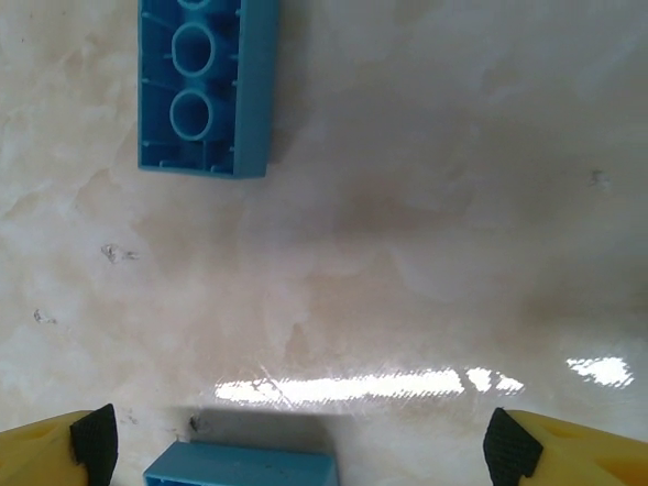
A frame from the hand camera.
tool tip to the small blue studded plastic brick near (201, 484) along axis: 0.027 m
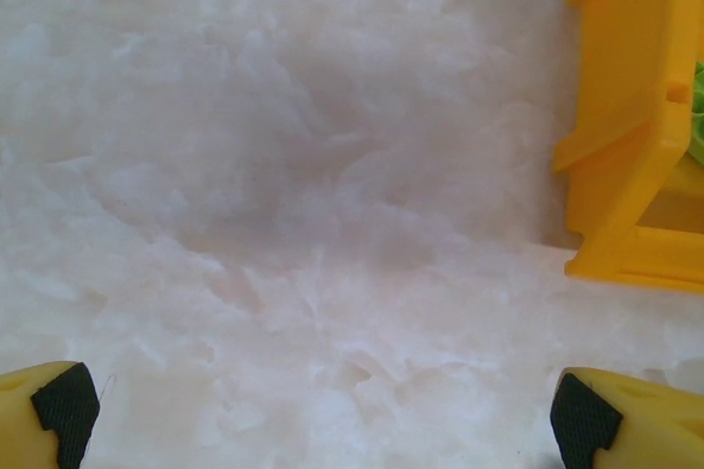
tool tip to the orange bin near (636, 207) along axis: 0.081 m
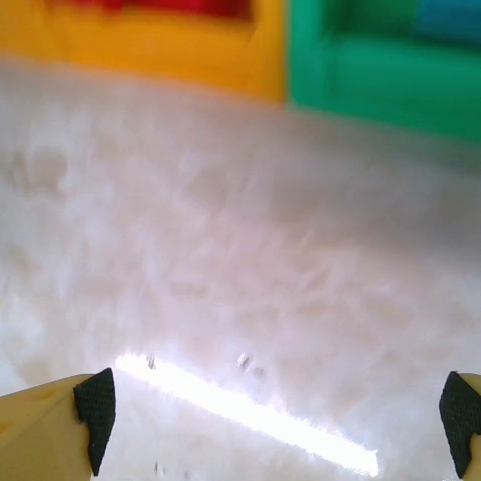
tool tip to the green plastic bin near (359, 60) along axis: 0.078 m
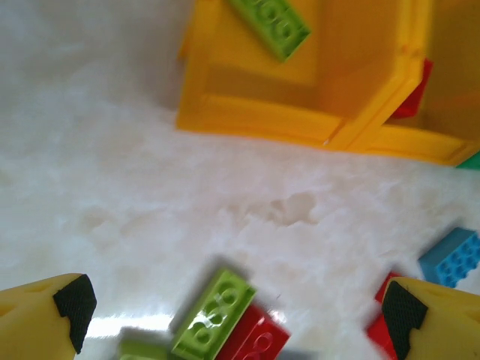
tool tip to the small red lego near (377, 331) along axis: 0.112 m
